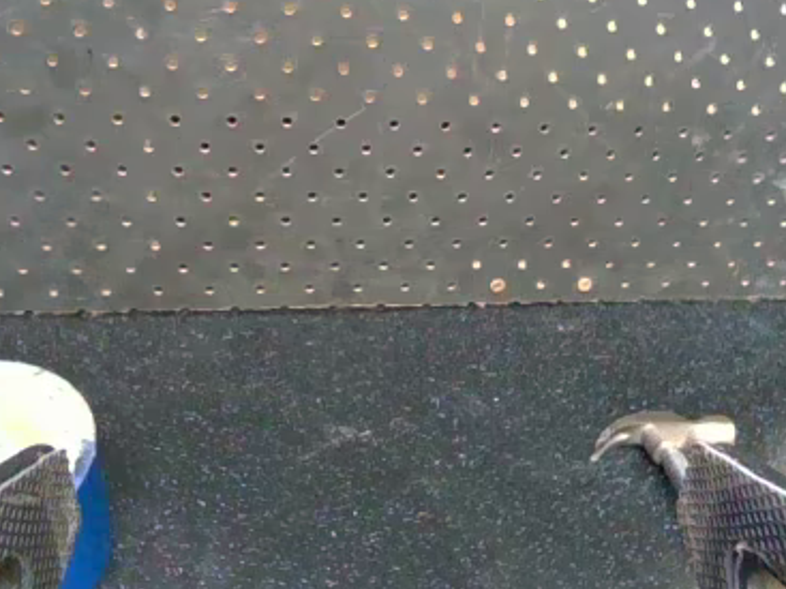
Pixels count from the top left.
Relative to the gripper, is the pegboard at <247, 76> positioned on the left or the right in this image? left
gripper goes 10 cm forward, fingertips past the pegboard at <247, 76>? Nope
